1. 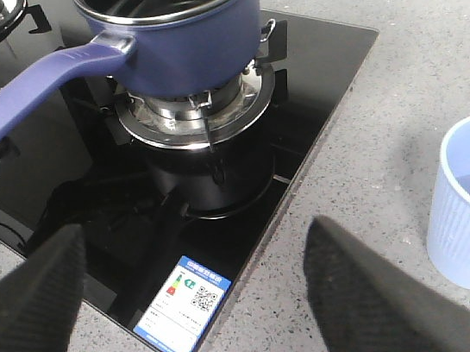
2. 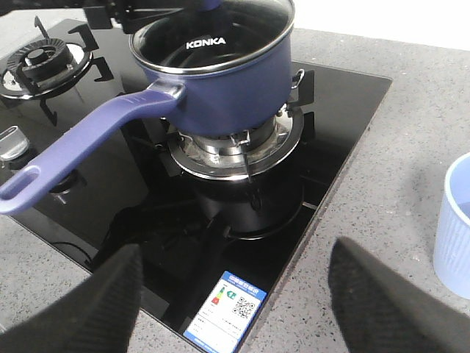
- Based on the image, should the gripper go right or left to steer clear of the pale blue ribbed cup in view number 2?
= left
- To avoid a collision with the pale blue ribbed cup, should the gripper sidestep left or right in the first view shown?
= left
